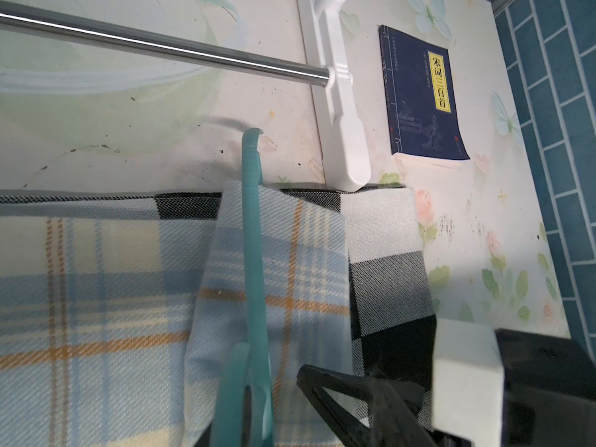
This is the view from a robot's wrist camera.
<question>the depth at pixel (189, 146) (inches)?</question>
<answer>~10.1 inches</answer>
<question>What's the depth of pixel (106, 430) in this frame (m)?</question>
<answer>~0.173 metres</answer>
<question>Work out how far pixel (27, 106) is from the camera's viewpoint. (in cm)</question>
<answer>~21.5 centimetres</answer>
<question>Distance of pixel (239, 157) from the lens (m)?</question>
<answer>~0.273 metres</answer>
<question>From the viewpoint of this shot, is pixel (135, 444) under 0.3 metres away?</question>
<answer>yes</answer>
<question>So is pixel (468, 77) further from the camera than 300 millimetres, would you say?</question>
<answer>yes</answer>
